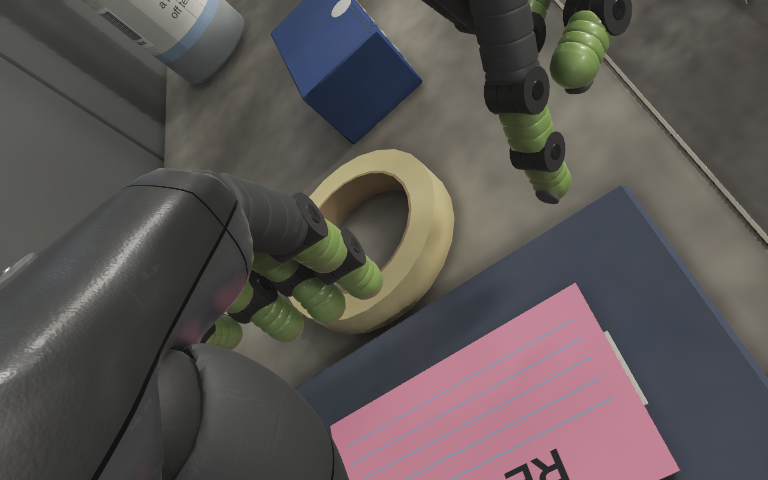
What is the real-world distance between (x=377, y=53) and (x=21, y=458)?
0.327 m

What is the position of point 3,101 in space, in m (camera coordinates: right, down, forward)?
(-0.275, -0.100, 0.447)

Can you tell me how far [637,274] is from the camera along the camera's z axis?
0.230 metres

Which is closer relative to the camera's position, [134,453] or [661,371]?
[134,453]

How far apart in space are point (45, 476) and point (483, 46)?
0.559 ft

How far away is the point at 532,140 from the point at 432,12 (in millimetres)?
241

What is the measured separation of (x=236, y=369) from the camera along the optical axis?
3.92 inches

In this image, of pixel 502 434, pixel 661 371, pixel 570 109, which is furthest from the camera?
pixel 570 109

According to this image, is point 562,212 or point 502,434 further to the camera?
point 562,212

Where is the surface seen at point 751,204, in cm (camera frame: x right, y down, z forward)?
(79.3, -7.7, 133.5)

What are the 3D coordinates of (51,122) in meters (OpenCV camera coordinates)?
(-0.256, -0.091, 0.477)

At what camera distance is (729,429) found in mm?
190

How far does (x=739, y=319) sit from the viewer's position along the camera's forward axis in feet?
0.713

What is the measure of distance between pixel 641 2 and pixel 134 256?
1.978m

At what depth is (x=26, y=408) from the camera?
7.2 cm

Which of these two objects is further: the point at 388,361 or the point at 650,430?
the point at 388,361

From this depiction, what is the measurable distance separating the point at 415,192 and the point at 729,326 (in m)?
0.159

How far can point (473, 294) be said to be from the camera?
0.271m

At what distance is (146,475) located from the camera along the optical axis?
8.1 cm

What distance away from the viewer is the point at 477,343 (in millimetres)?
255

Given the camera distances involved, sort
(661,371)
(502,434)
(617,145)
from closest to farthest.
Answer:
(661,371), (502,434), (617,145)

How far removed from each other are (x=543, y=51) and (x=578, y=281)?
152 millimetres

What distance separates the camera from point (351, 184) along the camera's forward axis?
0.358 metres
